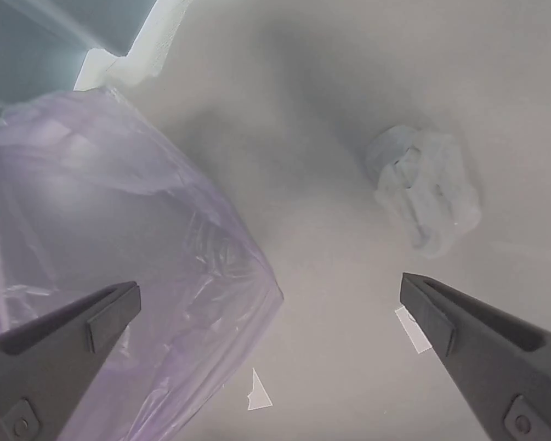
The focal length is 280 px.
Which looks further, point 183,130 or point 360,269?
point 183,130

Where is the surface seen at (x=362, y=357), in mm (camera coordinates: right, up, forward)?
(80, -132, 259)

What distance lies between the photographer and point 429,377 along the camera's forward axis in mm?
232

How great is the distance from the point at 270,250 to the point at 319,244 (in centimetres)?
5.3

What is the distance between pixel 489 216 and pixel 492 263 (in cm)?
4.1

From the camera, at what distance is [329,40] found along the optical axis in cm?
27.8

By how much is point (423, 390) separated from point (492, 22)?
1.238ft

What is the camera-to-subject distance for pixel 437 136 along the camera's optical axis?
0.210 meters

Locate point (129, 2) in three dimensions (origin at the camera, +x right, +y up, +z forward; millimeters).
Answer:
(-229, 320, 316)

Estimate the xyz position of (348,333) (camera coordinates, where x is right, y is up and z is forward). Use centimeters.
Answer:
(6.9, -10.9, 26.8)

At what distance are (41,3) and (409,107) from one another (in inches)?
18.74

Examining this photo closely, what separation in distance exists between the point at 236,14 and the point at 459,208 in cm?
36.5

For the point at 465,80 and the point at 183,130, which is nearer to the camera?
the point at 465,80

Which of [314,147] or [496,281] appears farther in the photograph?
[314,147]

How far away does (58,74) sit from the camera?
0.375 m

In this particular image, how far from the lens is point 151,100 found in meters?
0.370

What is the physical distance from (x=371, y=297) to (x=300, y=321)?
0.075 meters

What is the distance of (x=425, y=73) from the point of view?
24.2cm

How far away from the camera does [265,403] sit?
0.291 meters

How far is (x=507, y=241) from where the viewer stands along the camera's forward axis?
21.5 cm

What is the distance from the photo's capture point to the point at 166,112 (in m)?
0.359
